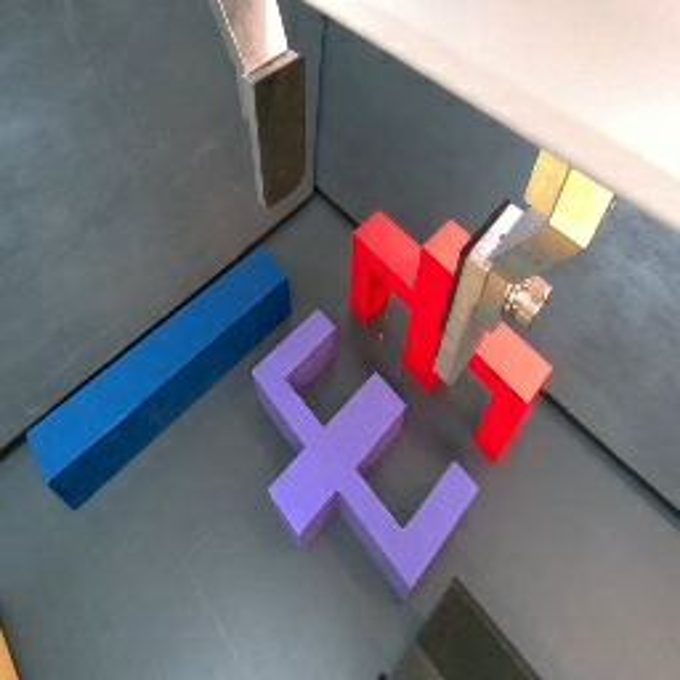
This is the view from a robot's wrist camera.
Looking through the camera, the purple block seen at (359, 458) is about 27.5 cm away.
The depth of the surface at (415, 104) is 36.7 cm.
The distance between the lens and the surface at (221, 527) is 28.5 cm.
